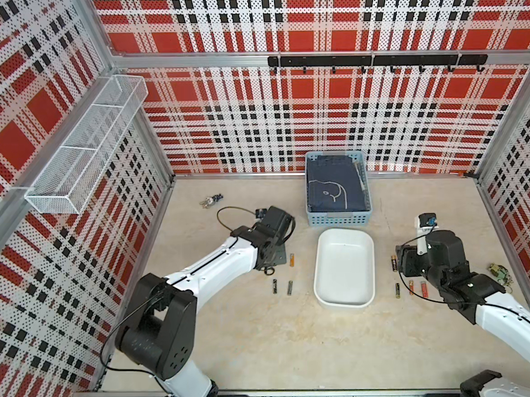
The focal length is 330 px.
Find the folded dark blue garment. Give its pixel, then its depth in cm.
(335, 182), 109.7 cm
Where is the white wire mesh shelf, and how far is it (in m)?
(69, 179), 0.707 m
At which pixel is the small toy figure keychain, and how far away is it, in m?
(206, 203), 1.130 m
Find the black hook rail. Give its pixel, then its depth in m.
(452, 59), 0.901 m
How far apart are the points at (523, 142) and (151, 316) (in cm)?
112.3
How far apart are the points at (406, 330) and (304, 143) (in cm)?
70.1
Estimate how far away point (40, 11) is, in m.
0.698
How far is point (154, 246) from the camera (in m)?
1.047
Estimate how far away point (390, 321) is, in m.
0.893
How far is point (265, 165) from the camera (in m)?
1.276
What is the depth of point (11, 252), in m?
0.625
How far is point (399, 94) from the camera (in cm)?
103.6
